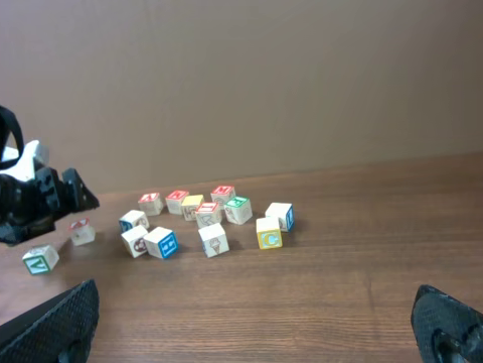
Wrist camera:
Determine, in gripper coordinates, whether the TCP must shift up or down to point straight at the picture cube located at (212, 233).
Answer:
down
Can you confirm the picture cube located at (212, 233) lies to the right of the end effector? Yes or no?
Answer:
no
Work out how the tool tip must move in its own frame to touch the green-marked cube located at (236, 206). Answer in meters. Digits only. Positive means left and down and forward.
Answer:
[+0.030, +0.167, +0.358]
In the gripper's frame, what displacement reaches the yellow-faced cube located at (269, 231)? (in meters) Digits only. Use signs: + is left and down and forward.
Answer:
[-0.016, +0.162, +0.283]
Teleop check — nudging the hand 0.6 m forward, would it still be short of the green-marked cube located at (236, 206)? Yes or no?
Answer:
no
